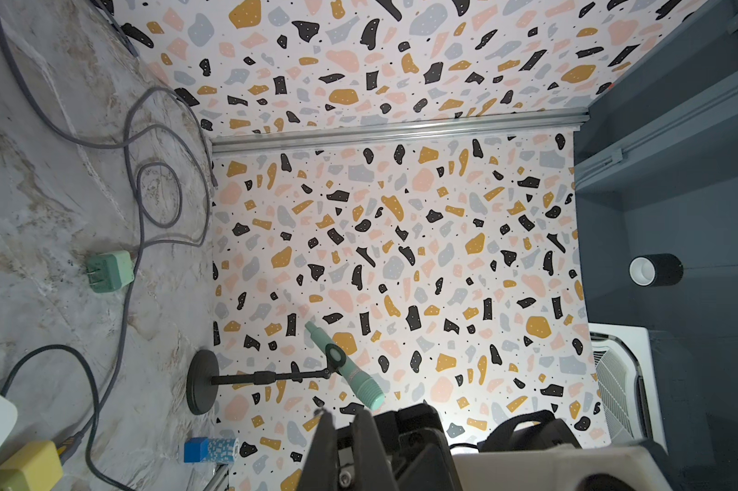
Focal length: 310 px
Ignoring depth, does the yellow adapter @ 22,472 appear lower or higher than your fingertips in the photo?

lower

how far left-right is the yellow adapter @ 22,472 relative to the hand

left 268 mm

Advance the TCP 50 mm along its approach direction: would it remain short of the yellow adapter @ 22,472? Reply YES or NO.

YES

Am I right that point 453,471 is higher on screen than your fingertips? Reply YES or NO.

NO

